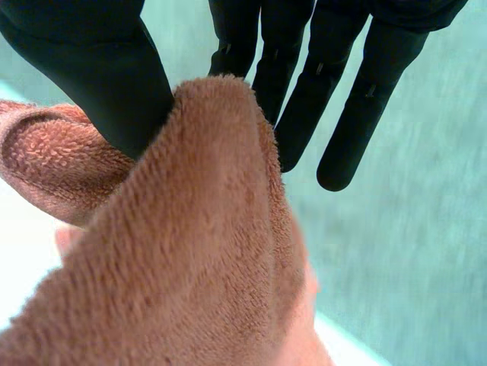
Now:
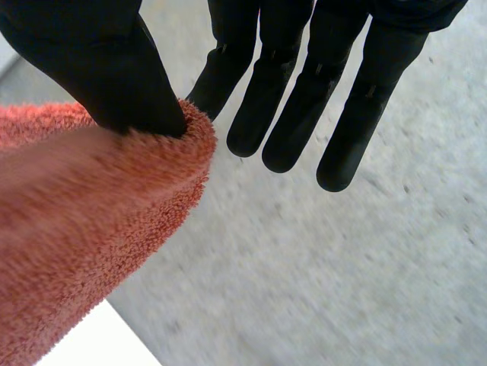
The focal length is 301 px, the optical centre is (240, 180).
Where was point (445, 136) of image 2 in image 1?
out of view
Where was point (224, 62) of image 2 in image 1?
moved
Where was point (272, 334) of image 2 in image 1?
[334, 197]
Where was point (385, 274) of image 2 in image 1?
[463, 104]
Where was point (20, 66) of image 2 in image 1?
out of view
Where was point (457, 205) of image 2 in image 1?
out of view
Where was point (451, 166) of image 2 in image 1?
out of view
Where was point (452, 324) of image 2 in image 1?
out of view
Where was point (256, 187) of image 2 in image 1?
hidden
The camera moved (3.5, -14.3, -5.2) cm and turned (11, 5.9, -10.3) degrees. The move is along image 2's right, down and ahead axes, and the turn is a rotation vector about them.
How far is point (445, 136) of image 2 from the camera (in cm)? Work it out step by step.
Match in image 1: out of view, so can't triangulate
Depth by eye ~ 57.7 cm
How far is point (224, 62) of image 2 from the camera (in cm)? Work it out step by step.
Match in image 1: it moved, so can't triangulate
Depth by eye ~ 13.3 cm
